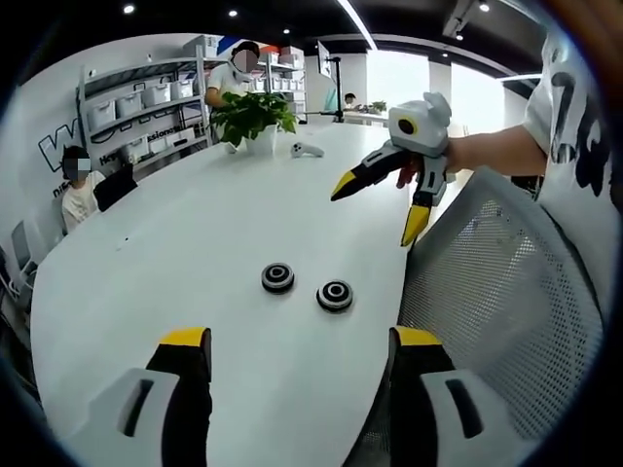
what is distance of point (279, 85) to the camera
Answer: 306.6 cm
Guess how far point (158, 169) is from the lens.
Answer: 201.4 cm
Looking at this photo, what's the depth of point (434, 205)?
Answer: 21.5 cm
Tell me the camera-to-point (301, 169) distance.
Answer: 63.1 cm
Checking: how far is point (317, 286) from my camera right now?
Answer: 27.0 cm
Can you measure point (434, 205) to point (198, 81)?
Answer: 271.0 cm
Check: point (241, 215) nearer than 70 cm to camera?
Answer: Yes
